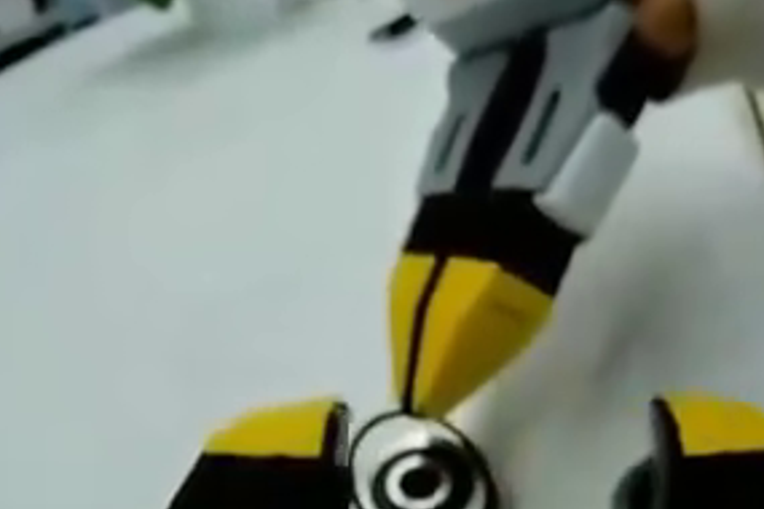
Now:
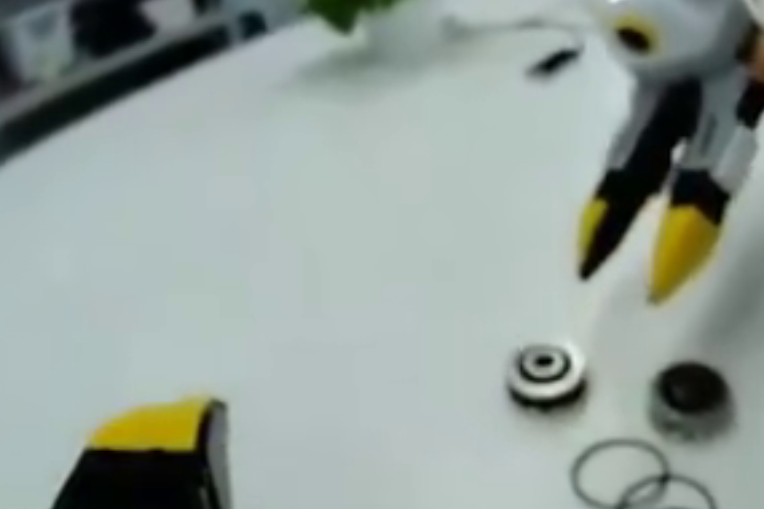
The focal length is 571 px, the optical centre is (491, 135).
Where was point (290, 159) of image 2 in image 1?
[85, 163]
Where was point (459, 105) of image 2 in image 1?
[289, 82]
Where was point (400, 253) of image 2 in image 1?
[200, 288]
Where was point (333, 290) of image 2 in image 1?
[111, 352]
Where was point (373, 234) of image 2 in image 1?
[168, 261]
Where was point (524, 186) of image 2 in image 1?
[368, 178]
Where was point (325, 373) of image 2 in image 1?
[100, 493]
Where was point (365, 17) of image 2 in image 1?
out of view
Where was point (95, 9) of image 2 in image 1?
out of view
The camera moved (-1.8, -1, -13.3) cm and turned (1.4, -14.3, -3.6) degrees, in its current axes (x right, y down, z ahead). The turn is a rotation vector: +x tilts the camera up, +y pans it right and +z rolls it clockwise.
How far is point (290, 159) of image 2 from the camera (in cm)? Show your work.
Match in image 1: (85, 163)
Lens distortion: too large to triangulate
Depth by eye: about 61.0 cm
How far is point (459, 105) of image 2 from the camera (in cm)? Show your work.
Match in image 1: (289, 82)
Lens distortion: too large to triangulate
Depth by eye: about 70.1 cm
